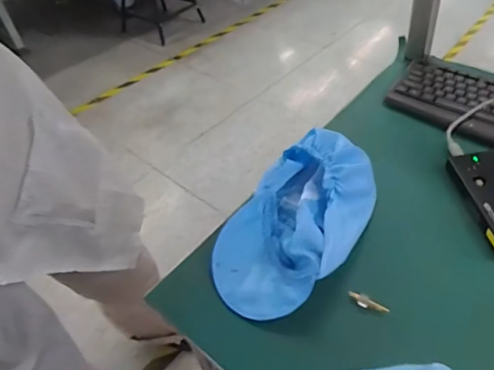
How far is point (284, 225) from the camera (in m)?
0.49
